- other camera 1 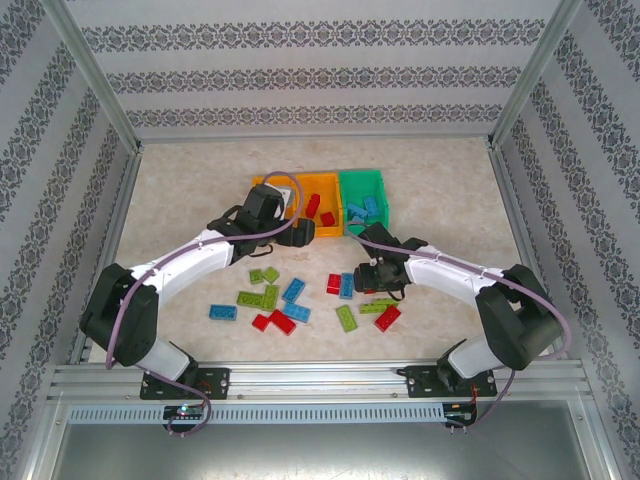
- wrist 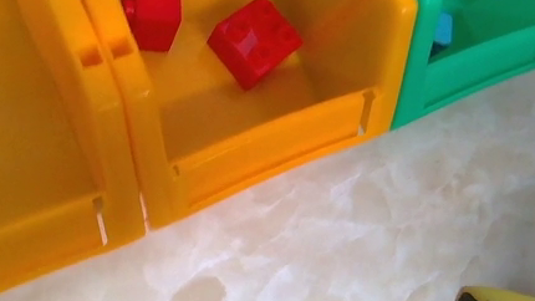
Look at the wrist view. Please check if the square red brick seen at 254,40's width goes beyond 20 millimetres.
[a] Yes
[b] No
a
